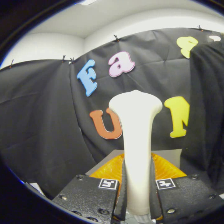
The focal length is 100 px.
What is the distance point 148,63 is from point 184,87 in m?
0.292

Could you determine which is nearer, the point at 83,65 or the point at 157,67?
the point at 157,67

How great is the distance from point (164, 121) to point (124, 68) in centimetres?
50.0

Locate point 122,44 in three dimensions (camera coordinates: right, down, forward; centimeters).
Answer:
(3.8, -60.2, 61.5)

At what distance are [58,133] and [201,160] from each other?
0.904 metres

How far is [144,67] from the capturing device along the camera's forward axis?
22.49 inches

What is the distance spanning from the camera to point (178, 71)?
467 mm

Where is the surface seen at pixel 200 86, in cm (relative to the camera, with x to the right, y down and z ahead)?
(19.8, -7.3, 15.5)

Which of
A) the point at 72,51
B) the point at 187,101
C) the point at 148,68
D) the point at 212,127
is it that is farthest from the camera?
the point at 72,51

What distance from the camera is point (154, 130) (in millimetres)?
610

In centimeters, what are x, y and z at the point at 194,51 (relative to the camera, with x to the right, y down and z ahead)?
(19.1, -18.8, 14.1)

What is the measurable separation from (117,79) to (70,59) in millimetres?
677

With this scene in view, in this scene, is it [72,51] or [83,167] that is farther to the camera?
[72,51]

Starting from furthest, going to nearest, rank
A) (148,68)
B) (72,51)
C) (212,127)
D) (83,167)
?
(72,51)
(83,167)
(148,68)
(212,127)

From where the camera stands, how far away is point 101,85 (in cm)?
74.8

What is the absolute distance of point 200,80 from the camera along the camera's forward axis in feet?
0.501

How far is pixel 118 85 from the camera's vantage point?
26.73 inches

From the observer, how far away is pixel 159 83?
545 mm

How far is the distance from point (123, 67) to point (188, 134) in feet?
2.049

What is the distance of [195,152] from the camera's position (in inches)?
7.20

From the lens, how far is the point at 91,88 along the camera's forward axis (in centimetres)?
79.3

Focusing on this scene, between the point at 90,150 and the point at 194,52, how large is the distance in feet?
3.554
